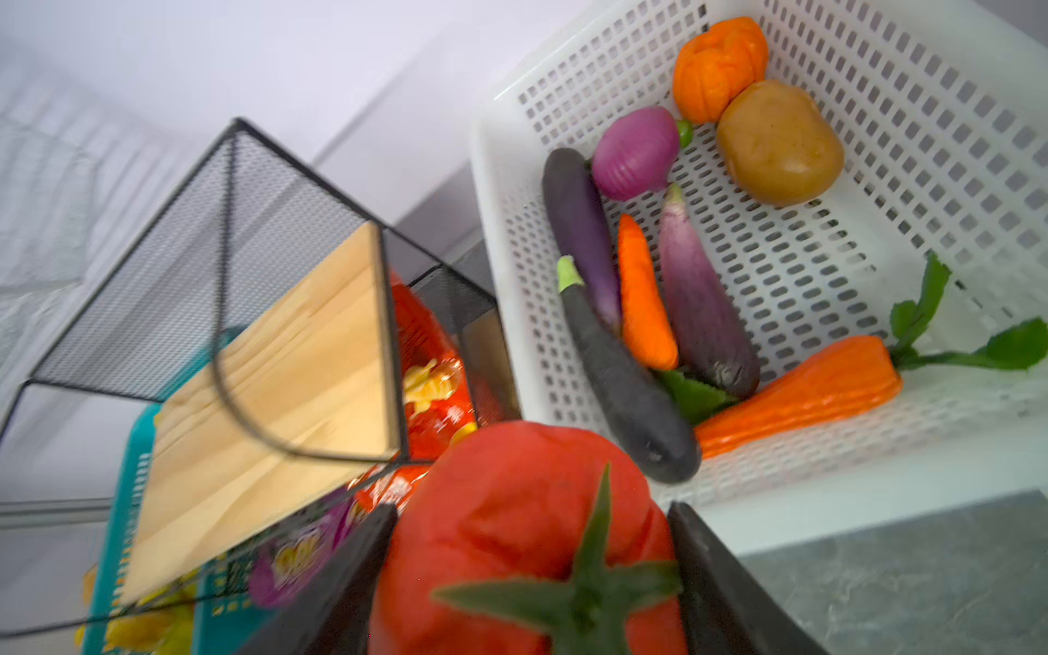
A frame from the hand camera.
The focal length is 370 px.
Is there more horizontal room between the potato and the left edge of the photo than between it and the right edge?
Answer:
Yes.
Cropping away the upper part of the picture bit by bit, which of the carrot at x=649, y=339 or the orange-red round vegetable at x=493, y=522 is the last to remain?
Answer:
The orange-red round vegetable.
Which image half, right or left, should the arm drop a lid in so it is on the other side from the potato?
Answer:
Left.
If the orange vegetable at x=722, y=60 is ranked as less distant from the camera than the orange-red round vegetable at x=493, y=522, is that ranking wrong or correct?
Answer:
Wrong.
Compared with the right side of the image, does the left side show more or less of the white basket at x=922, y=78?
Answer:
Less.
